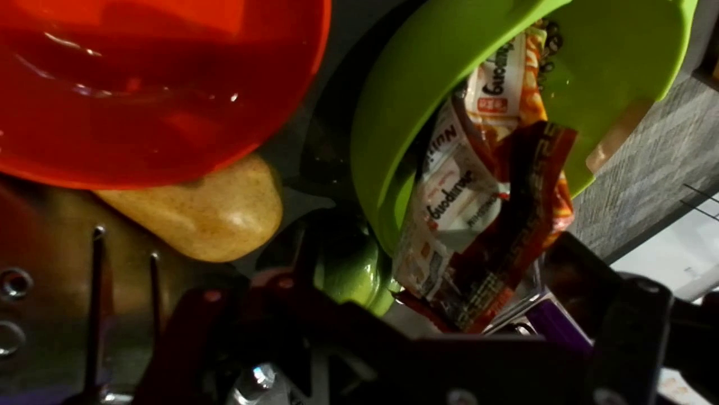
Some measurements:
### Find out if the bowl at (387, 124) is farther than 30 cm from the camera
No.

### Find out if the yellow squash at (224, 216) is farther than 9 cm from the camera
Yes.

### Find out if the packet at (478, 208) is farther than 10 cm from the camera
Yes.

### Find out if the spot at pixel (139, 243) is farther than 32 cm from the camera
No.

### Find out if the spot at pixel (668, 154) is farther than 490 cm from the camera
No.

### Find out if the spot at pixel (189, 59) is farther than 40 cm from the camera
No.

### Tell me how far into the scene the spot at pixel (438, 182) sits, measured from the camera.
Approximately 16.2 cm.

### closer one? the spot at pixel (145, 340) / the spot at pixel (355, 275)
The spot at pixel (145, 340).

